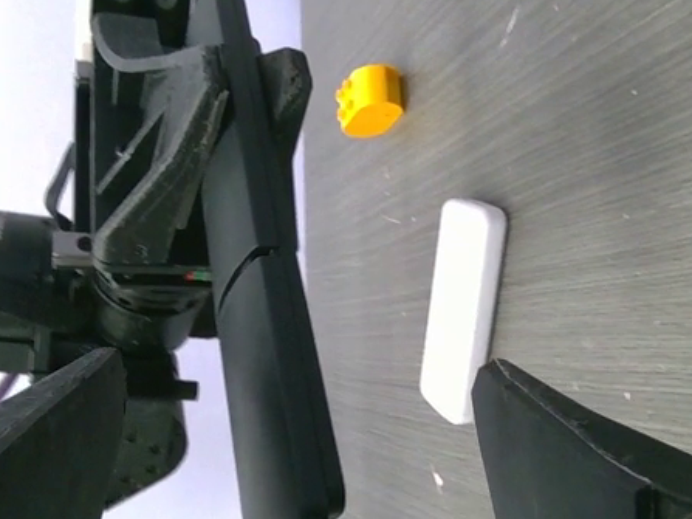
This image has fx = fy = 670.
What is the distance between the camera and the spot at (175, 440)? It's roughly 32.1cm from the lens.
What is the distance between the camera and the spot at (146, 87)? It's roughly 21.1cm from the lens.
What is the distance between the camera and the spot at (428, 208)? It's roughly 48.5cm from the lens.
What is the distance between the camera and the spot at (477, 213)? It's roughly 38.9cm from the lens.
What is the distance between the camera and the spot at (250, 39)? It's roughly 17.8cm from the lens.
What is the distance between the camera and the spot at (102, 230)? It's roughly 19.4cm from the lens.
